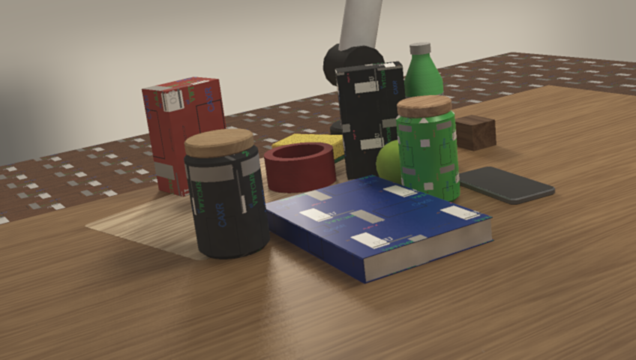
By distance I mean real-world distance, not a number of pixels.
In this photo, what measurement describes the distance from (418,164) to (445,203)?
8.2cm

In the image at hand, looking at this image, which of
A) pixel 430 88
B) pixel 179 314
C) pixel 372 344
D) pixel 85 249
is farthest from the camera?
pixel 430 88

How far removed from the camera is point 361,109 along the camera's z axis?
121.2 centimetres

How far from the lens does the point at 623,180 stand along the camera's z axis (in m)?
1.109

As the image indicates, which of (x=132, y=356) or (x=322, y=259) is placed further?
(x=322, y=259)

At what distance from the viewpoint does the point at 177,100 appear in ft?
4.047

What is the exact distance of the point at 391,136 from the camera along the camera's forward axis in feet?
4.016

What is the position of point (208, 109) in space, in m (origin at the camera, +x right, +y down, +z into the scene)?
(-0.162, -0.104, 1.271)

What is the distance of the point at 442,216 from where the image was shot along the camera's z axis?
970 millimetres

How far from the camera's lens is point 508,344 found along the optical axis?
2.386 feet

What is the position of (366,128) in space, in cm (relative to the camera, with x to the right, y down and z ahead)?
(6.8, -7.3, 122.0)

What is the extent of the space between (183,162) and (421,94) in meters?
0.357

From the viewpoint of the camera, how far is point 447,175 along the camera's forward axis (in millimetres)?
1080

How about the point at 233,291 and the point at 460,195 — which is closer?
the point at 233,291

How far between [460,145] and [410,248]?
1.577 ft

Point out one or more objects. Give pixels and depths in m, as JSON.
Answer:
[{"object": "block", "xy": [475, 133], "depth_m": 1.320}, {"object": "jar", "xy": [226, 193], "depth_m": 0.968}, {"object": "box", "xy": [368, 112], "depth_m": 1.214}]

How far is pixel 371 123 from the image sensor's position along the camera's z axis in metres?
1.218

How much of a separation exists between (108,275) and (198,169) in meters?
0.163
